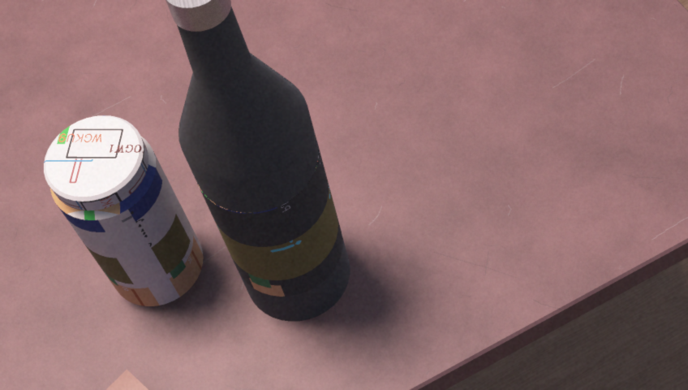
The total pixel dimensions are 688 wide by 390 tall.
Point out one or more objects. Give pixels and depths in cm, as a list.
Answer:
- jar [123, 210]: 65.0 cm

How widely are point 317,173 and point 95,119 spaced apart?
15.0cm

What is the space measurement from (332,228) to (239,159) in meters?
0.125

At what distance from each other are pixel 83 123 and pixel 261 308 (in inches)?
7.10

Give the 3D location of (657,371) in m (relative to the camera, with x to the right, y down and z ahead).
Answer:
(0.392, 0.220, 1.317)

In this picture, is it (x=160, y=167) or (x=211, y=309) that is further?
(x=211, y=309)

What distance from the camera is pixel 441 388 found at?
2.371 ft

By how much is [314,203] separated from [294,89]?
0.077 m

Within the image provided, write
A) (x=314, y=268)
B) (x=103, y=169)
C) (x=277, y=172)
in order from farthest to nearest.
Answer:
(x=314, y=268)
(x=103, y=169)
(x=277, y=172)

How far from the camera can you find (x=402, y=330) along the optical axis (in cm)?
72.5

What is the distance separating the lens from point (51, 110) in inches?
34.20

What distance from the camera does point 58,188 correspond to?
641mm

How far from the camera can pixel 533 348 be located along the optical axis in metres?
1.354

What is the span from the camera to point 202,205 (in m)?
0.800

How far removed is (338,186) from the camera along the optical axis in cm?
79.3

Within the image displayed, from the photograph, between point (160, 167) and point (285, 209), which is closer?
point (285, 209)

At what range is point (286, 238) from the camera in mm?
643

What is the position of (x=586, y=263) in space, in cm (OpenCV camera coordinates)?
(16.9, 4.8, 73.3)
